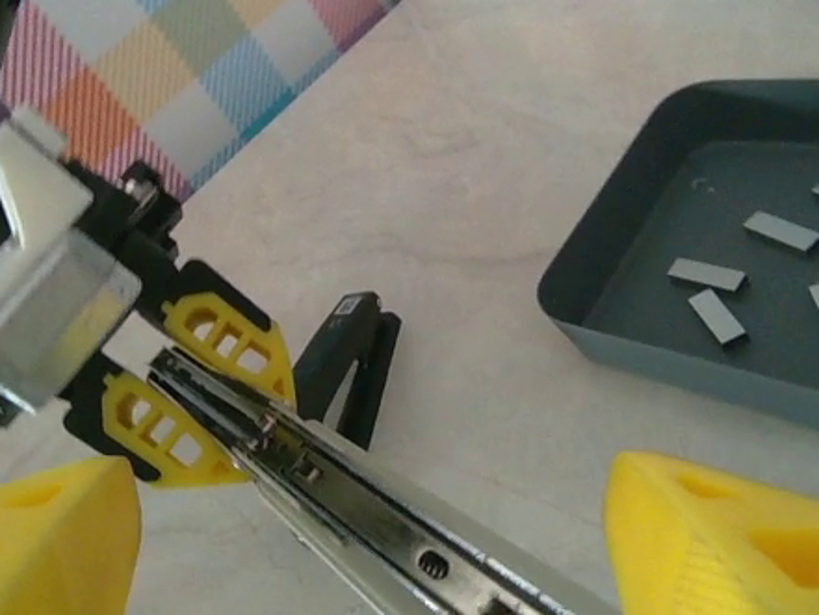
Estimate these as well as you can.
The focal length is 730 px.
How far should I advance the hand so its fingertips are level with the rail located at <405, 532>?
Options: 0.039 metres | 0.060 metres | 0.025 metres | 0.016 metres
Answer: 0.060 metres
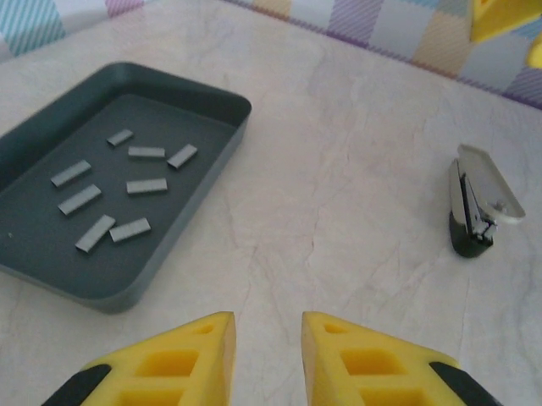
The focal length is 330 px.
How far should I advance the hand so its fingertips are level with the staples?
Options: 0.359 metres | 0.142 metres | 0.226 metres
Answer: 0.226 metres
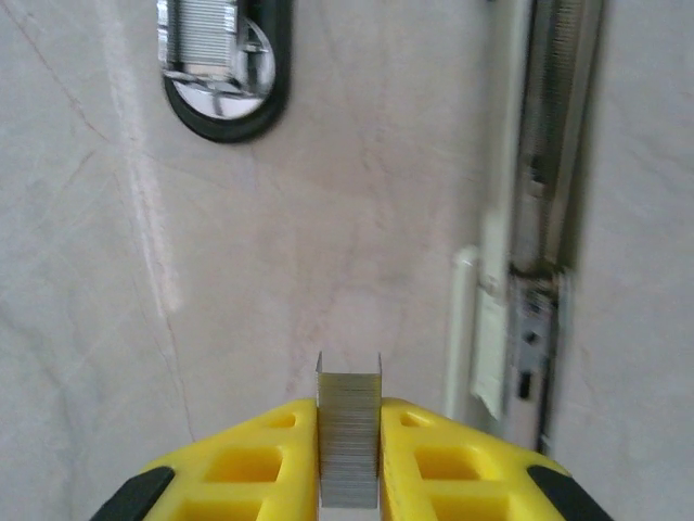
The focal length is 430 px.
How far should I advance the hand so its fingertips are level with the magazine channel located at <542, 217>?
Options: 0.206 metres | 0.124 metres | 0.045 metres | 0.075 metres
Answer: 0.045 metres
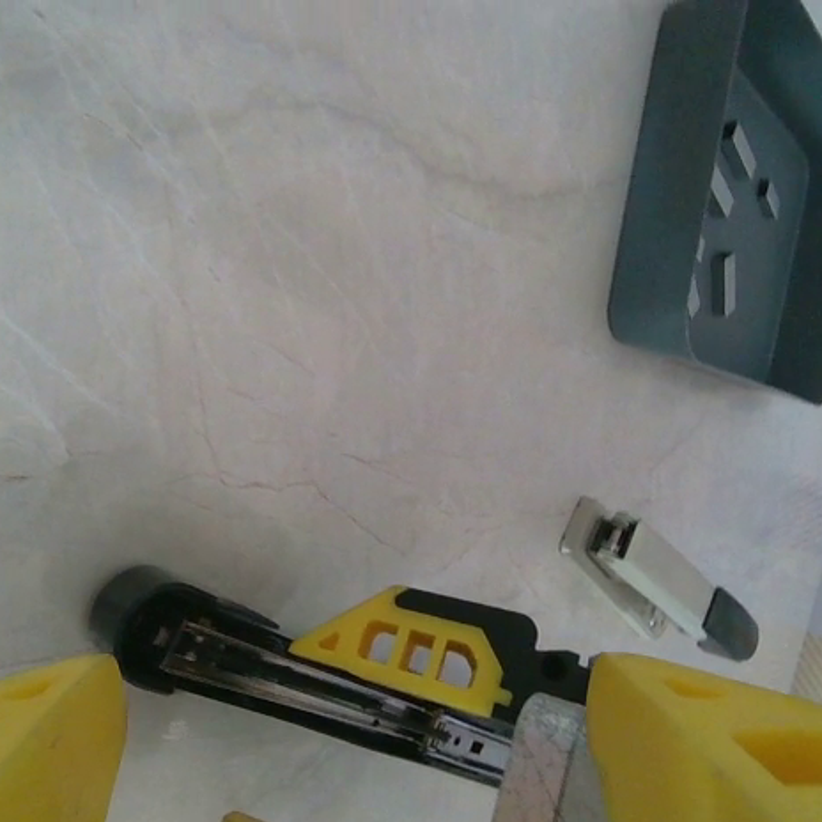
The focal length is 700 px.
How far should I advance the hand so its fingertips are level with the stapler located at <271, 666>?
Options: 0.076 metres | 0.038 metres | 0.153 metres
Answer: 0.076 metres
